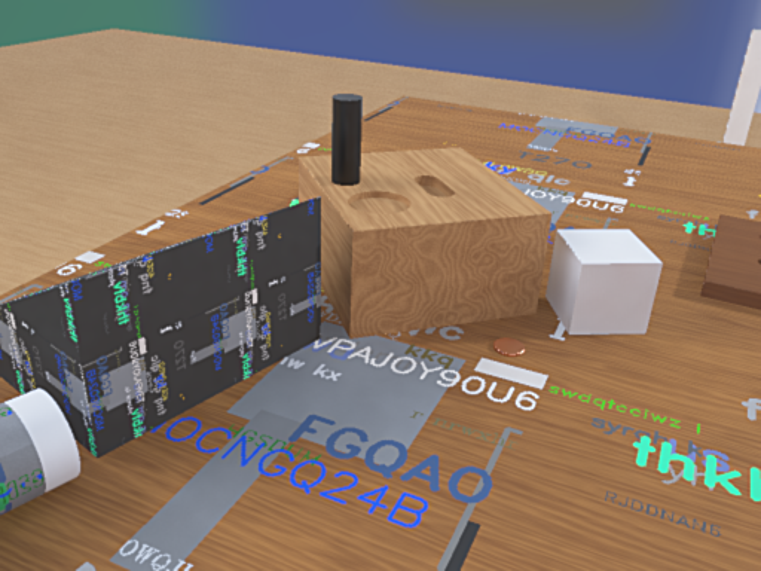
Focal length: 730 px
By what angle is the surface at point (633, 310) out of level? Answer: approx. 90 deg
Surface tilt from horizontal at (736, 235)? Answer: approx. 0 deg
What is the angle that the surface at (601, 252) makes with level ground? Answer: approx. 0 deg
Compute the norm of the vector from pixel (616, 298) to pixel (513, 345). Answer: approx. 7 cm
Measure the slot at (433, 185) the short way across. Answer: approx. 2 cm
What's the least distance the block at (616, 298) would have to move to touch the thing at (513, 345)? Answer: approx. 4 cm
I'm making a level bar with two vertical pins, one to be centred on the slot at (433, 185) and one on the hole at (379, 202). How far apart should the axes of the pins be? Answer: approx. 5 cm
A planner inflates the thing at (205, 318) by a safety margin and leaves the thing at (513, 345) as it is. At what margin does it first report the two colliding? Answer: approx. 10 cm
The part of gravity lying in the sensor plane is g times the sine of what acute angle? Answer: approx. 63 deg
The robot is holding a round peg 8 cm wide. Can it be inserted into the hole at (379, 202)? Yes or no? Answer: no
